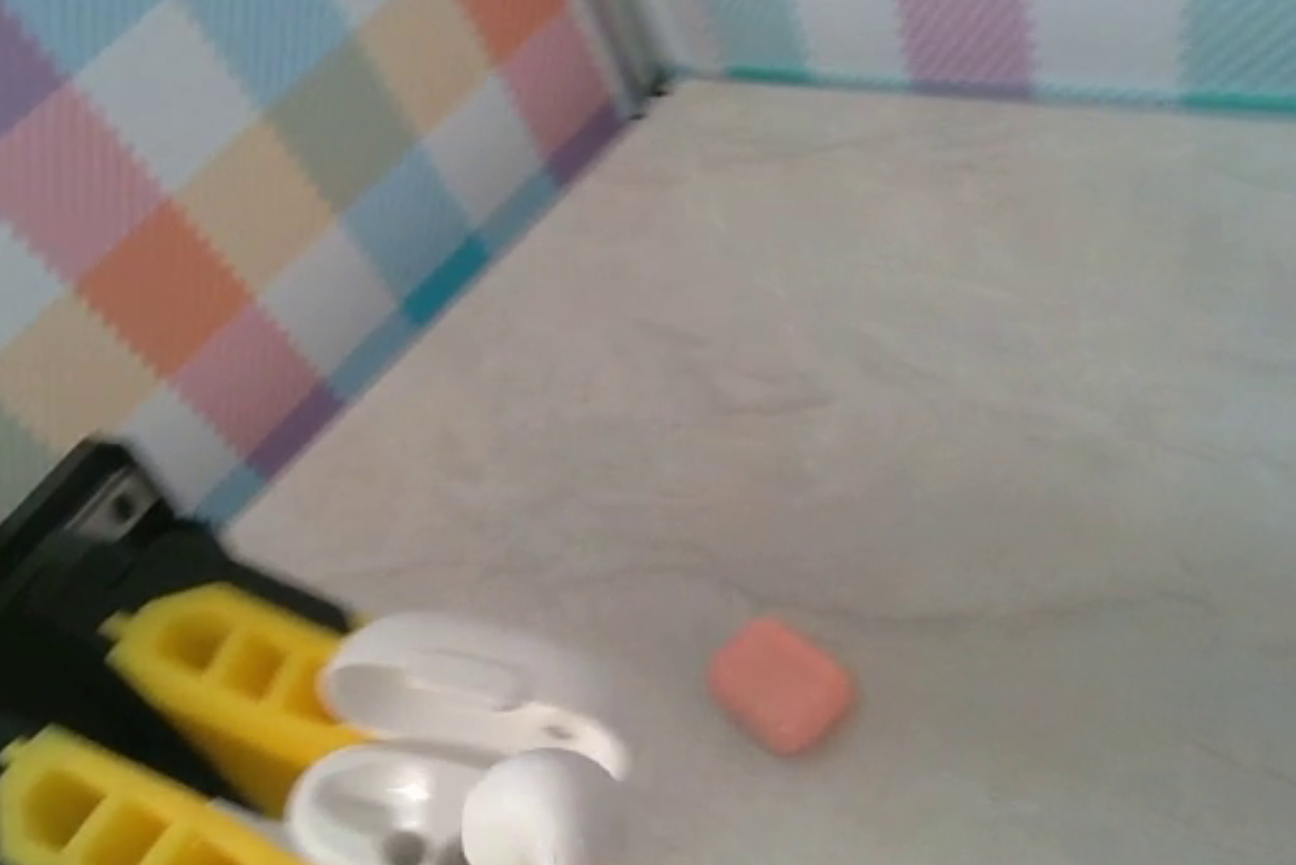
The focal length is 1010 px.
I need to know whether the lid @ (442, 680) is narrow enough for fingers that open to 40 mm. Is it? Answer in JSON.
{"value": true}
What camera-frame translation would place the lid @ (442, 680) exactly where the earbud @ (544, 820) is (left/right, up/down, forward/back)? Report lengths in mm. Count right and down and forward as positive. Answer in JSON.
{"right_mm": 14, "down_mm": 9, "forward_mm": -40}
